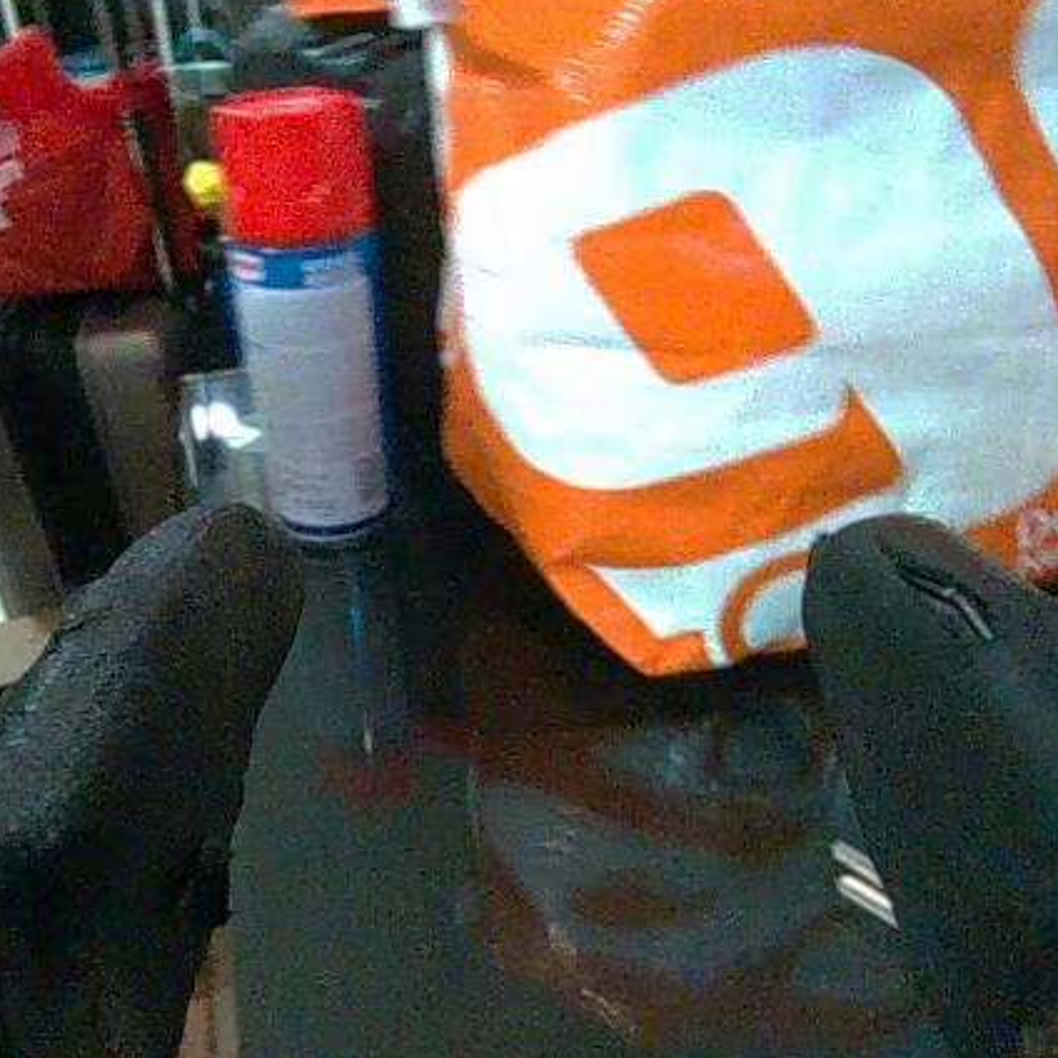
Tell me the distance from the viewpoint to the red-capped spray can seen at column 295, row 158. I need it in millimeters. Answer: 354 millimeters
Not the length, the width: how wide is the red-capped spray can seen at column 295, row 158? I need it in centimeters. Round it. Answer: 5 centimeters
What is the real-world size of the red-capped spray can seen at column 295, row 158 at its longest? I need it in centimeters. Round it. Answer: 18 centimeters
